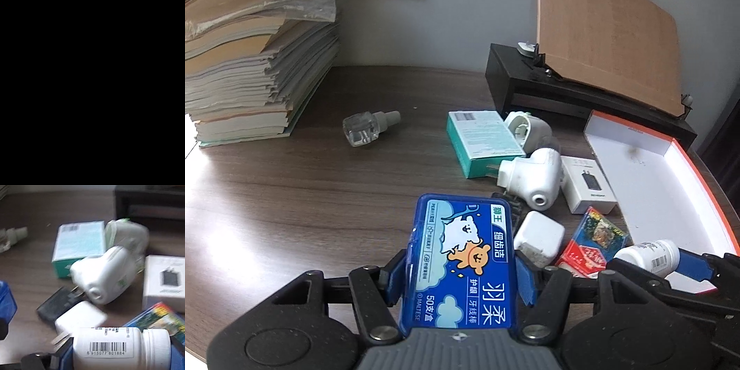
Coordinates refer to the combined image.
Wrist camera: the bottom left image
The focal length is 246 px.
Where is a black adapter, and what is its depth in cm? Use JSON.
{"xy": [53, 305], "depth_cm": 26.5}
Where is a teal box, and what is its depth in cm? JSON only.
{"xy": [78, 246], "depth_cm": 33.3}
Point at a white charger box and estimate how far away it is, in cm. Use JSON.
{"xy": [170, 280], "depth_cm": 28.4}
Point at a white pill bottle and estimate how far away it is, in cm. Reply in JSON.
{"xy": [119, 352], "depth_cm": 12.0}
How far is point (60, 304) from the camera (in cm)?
26.4
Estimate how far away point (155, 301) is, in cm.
27.1
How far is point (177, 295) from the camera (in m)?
0.27
